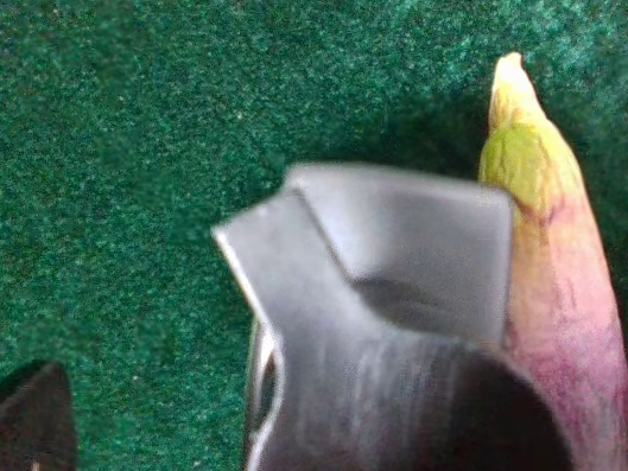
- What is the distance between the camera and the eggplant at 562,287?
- Approximately 0.149 meters
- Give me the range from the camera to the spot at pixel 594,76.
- Approximately 0.172 meters
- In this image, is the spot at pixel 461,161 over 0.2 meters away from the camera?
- No
